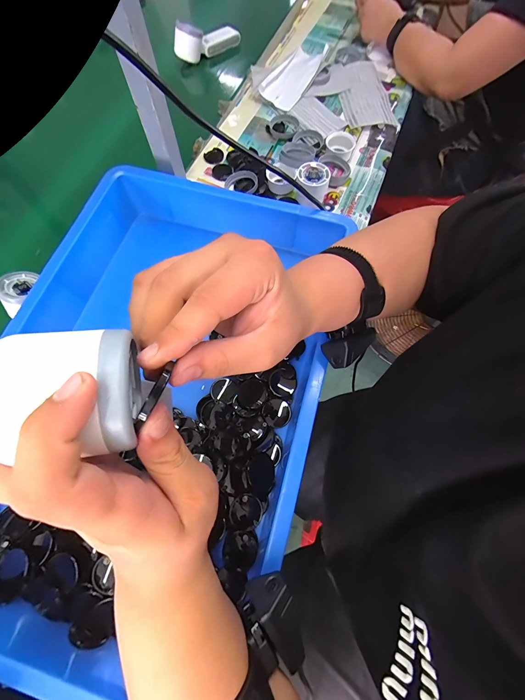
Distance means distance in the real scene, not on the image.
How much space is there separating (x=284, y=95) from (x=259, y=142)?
0.139 metres

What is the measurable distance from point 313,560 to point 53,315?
0.561m

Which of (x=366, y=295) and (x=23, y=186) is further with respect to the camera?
(x=23, y=186)

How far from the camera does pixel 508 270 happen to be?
228mm

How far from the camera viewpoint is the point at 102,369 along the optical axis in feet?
0.393

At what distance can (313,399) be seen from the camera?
1.100 ft

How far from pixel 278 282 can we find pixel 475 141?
2.982 ft

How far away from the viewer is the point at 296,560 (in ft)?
1.642

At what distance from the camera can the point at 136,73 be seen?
359 millimetres

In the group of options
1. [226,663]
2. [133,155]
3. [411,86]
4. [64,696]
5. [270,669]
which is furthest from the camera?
[411,86]

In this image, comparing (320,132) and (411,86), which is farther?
(411,86)

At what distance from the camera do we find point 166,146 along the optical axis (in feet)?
1.432

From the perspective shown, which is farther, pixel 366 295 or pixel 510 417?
pixel 366 295

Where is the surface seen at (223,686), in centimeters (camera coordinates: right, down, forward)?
(-2.4, 20.4, 17.8)

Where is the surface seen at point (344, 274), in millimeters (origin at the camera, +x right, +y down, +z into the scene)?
(75, -69, 267)

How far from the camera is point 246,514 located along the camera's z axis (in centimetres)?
36.8

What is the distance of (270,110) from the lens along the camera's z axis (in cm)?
61.9

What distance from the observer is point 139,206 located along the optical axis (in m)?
0.483

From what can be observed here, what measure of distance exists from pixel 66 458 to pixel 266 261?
0.133 meters

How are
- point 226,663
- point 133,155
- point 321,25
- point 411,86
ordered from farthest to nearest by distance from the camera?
point 321,25 > point 411,86 > point 133,155 > point 226,663

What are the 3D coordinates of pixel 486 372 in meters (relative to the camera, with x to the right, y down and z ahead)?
(0.161, 0.016, 0.211)

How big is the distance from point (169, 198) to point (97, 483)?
0.452 meters

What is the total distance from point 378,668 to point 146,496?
0.871ft
